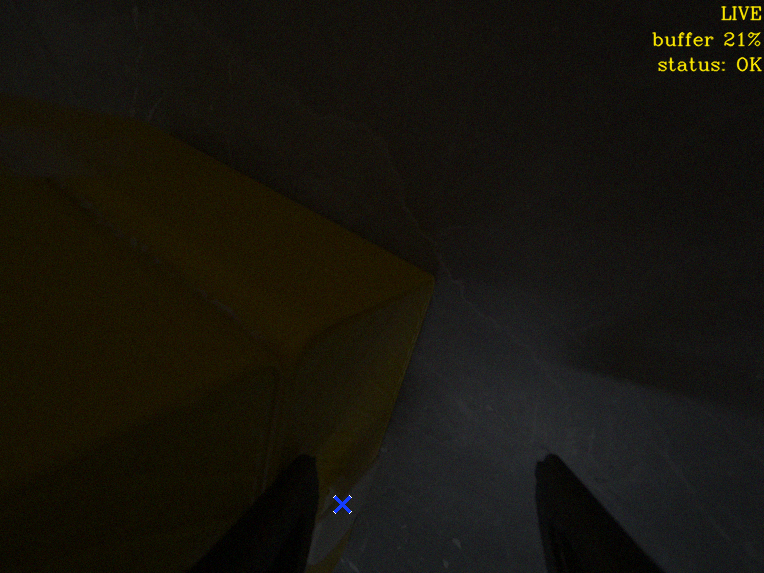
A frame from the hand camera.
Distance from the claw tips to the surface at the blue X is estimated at 2.9 in.
